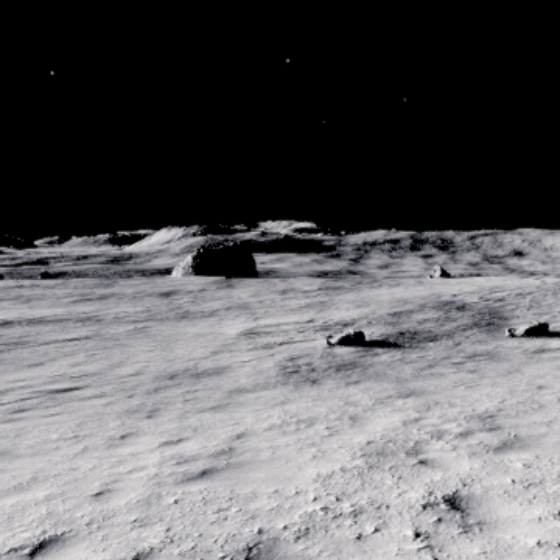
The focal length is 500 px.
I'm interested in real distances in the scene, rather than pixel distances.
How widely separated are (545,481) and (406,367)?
30.5 feet

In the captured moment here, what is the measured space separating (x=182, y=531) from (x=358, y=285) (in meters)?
46.1

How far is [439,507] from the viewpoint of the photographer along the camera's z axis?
552cm

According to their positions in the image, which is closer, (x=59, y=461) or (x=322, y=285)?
(x=59, y=461)

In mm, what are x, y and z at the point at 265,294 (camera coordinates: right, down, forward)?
(-1553, 1127, 45310)

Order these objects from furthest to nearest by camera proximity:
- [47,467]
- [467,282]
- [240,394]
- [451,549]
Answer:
[467,282] > [240,394] > [47,467] > [451,549]

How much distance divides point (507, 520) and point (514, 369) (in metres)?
9.79

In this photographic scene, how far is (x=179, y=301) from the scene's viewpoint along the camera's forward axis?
138 feet

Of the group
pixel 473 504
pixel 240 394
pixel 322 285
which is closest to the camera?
pixel 473 504

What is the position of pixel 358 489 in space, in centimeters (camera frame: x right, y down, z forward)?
(84, 231, 618)

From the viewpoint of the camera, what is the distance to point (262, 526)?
17.6 ft

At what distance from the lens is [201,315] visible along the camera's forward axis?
31.8 metres

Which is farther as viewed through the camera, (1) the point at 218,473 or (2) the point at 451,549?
(1) the point at 218,473

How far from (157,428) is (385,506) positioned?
5323 millimetres

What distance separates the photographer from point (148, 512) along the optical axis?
19.3 ft

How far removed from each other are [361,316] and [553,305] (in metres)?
11.2

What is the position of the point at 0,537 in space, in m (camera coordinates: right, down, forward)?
(-2.97, 2.67, 5.46)

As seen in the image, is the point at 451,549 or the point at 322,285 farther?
the point at 322,285

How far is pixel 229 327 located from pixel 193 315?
6357mm

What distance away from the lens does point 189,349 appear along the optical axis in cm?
2000

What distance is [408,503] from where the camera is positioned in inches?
224

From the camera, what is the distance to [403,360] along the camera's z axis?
1668 cm

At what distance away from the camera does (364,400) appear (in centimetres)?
1131
